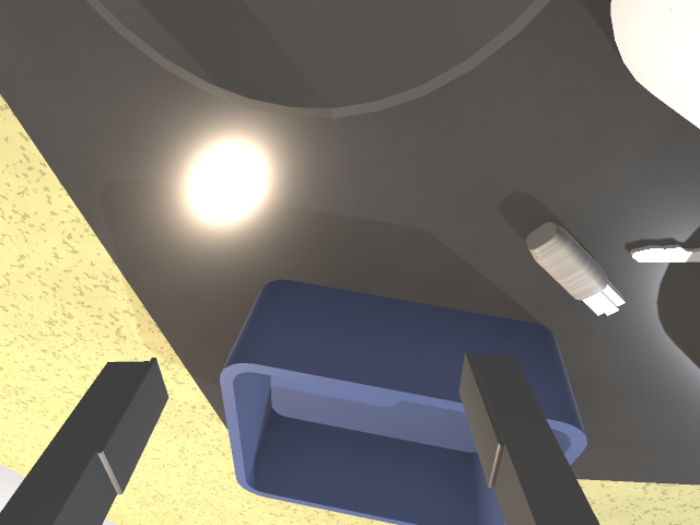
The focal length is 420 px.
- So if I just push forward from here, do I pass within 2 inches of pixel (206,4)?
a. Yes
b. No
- b.
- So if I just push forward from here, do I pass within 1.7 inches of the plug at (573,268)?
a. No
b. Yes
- a.
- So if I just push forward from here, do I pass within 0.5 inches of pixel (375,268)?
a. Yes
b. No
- b.
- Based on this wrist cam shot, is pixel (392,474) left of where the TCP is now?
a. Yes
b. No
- b.
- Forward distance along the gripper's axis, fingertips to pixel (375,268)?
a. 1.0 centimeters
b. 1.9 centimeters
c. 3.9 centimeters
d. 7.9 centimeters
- d.
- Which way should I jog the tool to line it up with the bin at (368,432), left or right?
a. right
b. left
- a.
